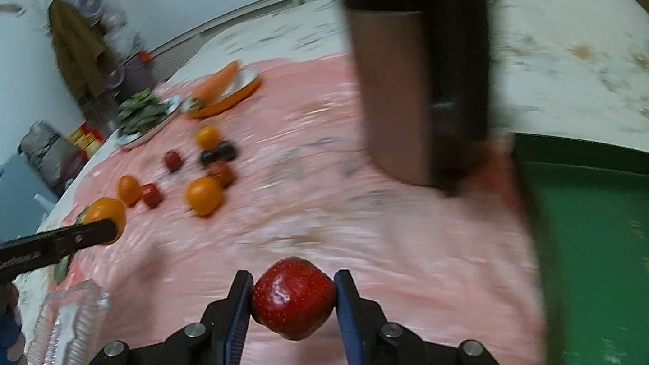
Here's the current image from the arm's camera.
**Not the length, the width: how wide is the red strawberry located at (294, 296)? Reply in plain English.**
The real width of the red strawberry located at (294, 296) is roughly 0.032 m.

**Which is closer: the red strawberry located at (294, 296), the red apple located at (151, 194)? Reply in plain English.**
Weighing the red strawberry located at (294, 296) against the red apple located at (151, 194) for camera distance, the nearer is the red strawberry.

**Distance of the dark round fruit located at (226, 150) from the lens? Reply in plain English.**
The dark round fruit located at (226, 150) sits 0.330 m from the camera.

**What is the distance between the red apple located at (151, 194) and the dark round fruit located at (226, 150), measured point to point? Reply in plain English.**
A string stretched from the red apple located at (151, 194) to the dark round fruit located at (226, 150) would measure 0.113 m.

